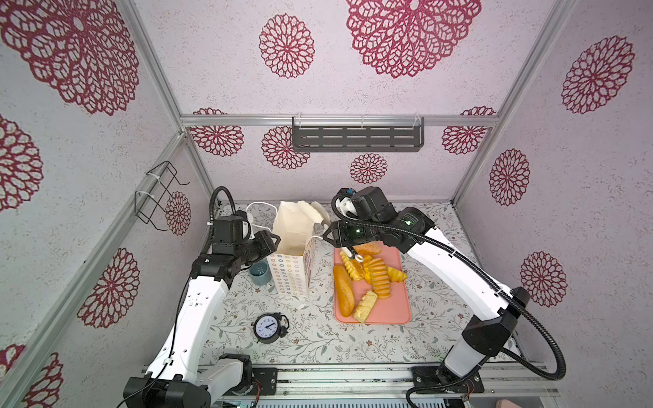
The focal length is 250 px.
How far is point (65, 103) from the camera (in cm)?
54.5
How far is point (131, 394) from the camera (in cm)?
37.1
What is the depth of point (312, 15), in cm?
72.3
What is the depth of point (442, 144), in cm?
105.4
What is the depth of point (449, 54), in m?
0.80
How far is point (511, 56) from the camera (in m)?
0.81
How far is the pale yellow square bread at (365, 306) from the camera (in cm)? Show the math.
Real span ~ 11.1 cm
Opposite edges: (358, 321), (372, 291)
Apparent span = sqrt((372 - 358)**2 + (321 - 291)**2) = 33 px
Distance = focal length * real span / apparent span = 250 * 11.1 / 33 = 84.1 cm
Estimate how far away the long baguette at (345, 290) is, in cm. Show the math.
Real span ~ 19.3 cm
Opposite edges: (340, 263), (350, 316)
Apparent span = sqrt((350 - 340)**2 + (316 - 263)**2) = 54 px
Distance = focal length * real span / apparent span = 250 * 19.3 / 54 = 89.4 cm
